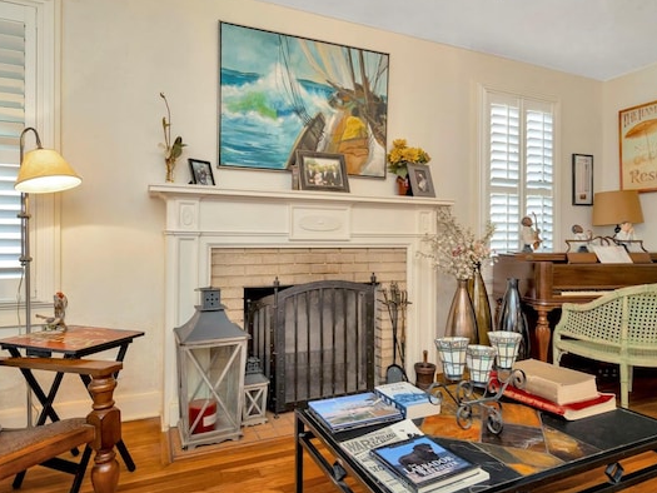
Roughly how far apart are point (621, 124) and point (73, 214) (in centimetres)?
457

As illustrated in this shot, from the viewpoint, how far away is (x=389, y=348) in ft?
9.84

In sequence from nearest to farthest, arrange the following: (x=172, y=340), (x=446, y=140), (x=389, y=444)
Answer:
(x=389, y=444), (x=172, y=340), (x=446, y=140)

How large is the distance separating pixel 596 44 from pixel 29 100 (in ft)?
13.2

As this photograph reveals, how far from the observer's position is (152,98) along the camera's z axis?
2.55m

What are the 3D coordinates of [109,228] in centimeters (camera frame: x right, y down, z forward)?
(-128, -11, 246)

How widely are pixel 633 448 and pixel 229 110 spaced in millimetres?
2600

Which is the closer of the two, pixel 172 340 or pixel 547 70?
pixel 172 340

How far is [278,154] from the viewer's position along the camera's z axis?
2831 mm

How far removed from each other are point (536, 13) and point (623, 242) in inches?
78.4

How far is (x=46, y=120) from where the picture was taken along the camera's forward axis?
233 cm

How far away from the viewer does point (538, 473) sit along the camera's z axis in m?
1.11

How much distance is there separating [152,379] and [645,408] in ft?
10.3

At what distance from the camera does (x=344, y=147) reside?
9.87ft

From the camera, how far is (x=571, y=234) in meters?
3.89

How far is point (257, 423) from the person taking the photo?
2441 mm

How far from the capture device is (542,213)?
12.3 ft

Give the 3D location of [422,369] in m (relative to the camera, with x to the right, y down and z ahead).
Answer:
(0.64, 0.84, 2.85)

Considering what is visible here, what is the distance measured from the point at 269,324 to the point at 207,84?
5.16 ft

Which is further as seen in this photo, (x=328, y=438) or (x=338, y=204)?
(x=338, y=204)

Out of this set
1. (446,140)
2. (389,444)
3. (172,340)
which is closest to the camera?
(389,444)

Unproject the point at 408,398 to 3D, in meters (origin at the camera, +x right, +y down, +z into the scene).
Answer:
(0.29, 0.55, 1.51)

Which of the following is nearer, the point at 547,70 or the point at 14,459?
the point at 14,459
